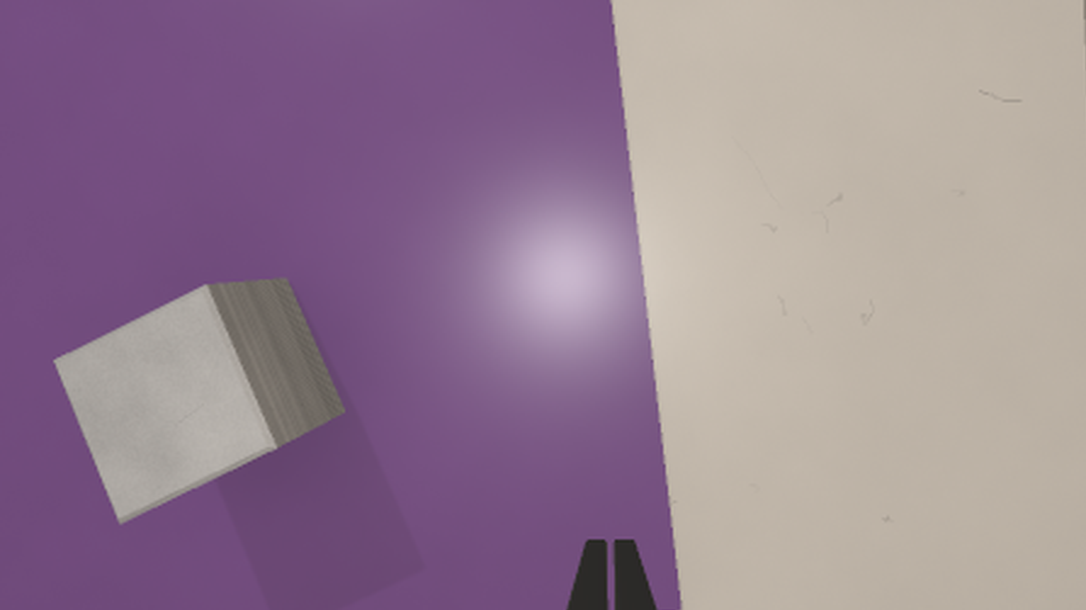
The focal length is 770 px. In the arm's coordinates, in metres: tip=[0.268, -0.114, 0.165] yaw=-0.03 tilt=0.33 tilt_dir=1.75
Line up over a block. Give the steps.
Block: at (198, 390)
Where the gripper would land: (637, 392)
Error right in the picture ~ -0.120 m
Error up in the picture ~ 0.009 m
Picture right, in the arm's axes = (cos(yaw), sin(yaw)) = (cos(-0.03), sin(-0.03)) = (1.000, -0.030)
Picture up, in the arm's axes = (-sin(yaw), cos(yaw)) = (0.030, 1.000)
Move = error right * picture right + error up * picture up = -0.120 * (1.000, -0.030) + 0.009 * (0.030, 1.000) = (-0.120, 0.013) m
Goal = tip + move = (0.268, -0.114) + (-0.120, 0.013) = (0.148, -0.101) m
Distance to move = sqrt((-0.120)**2 + 0.013**2) = 0.121 m
Lined up before the move (within 0.02 m)? 0.121 >= 0.02, so no
